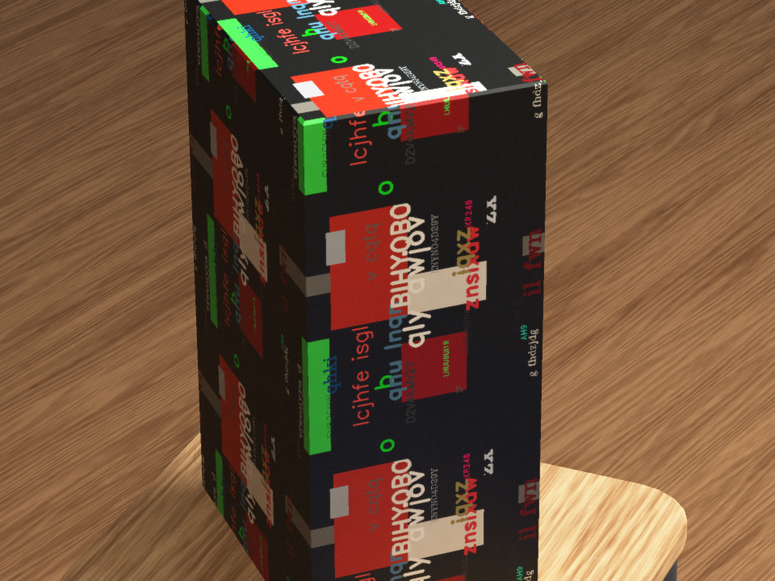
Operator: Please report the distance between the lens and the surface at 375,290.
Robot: about 812 mm
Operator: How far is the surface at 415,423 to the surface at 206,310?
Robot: about 88 mm
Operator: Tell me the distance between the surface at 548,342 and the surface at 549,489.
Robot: about 542 mm
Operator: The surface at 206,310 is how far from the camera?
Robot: about 894 mm
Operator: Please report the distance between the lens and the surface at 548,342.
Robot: about 1471 mm
